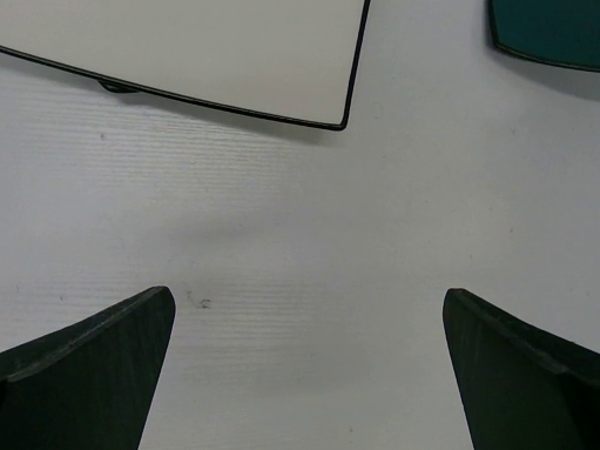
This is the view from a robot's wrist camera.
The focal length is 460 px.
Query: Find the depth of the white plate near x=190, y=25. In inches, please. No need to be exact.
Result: roughly 10 in
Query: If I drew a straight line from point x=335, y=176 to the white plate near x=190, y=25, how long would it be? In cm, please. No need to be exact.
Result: roughly 13 cm
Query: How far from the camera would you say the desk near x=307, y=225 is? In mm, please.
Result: roughly 309 mm
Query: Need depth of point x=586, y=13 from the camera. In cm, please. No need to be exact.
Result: roughly 30 cm
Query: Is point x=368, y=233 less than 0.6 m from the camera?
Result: yes
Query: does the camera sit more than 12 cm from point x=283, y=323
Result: yes
